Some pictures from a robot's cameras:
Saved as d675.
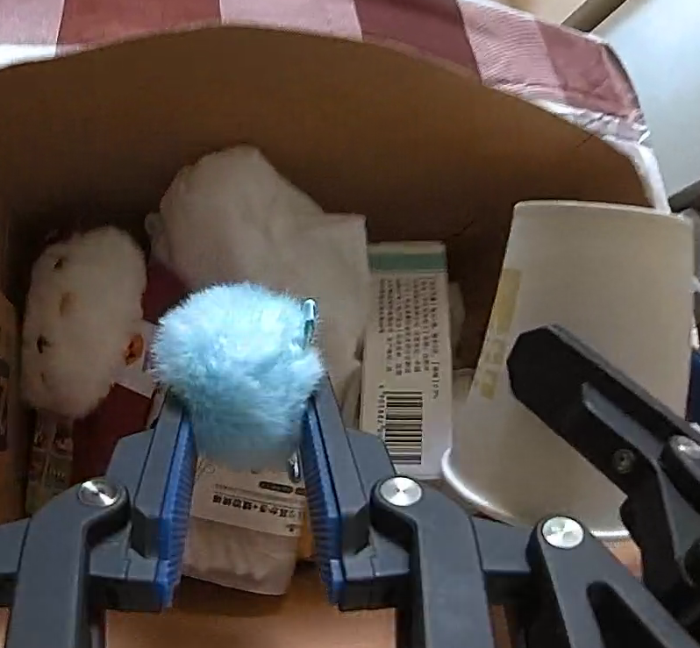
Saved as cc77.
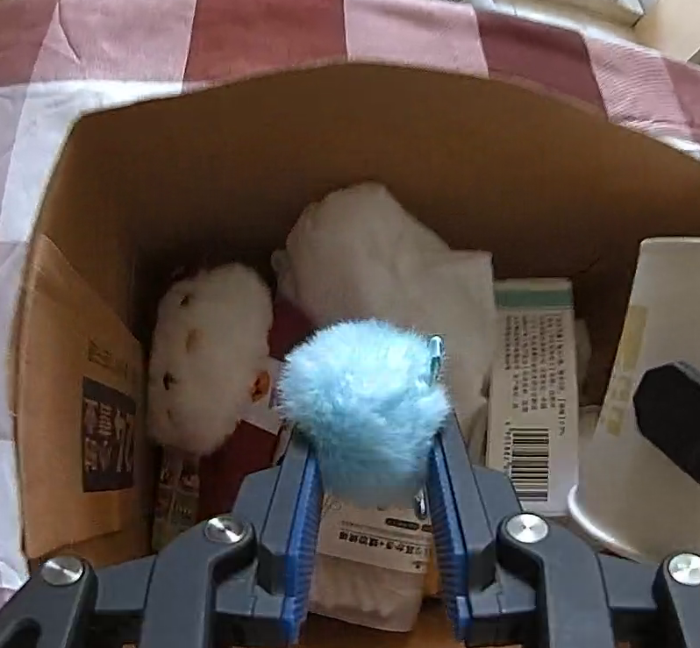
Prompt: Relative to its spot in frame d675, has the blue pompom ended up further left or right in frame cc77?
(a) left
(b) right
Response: b

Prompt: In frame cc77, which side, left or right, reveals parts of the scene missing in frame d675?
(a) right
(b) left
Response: b

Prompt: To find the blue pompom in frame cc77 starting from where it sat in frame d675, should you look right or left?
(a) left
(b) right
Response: b

